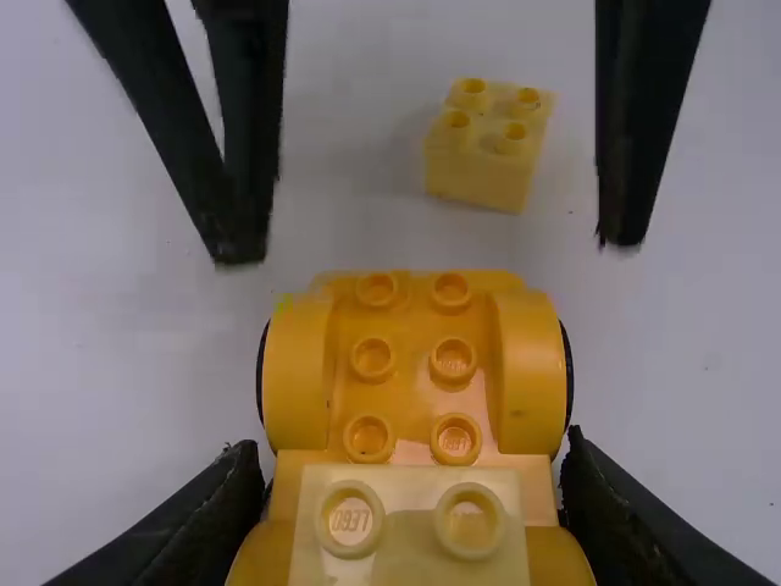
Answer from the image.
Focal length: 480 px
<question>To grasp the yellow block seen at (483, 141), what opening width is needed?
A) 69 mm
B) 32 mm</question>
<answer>B)</answer>
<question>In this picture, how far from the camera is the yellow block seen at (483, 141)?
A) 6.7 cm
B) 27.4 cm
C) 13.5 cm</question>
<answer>C)</answer>
